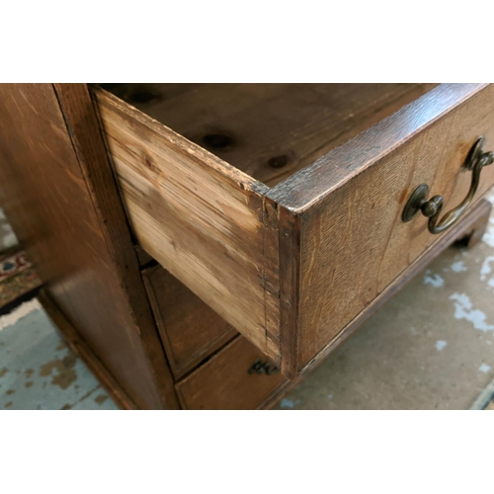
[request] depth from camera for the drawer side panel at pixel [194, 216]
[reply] The depth is 71.1 cm.
